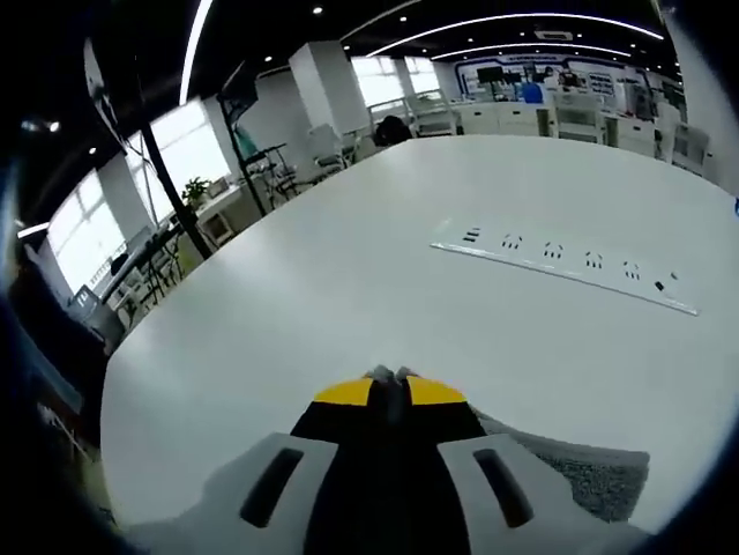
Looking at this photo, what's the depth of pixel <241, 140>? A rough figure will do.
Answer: 127 cm
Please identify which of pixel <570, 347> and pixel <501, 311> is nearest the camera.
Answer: pixel <570, 347>
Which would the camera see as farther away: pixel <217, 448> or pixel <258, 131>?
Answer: pixel <258, 131>
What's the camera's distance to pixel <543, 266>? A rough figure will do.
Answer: 17 cm
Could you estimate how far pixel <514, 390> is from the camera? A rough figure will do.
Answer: 11 cm
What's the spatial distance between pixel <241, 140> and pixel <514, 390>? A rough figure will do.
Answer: 180 cm
